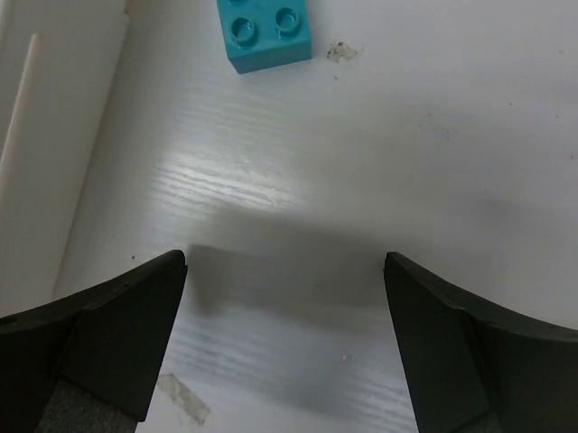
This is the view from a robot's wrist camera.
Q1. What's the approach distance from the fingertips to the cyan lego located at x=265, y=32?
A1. 5.0 cm

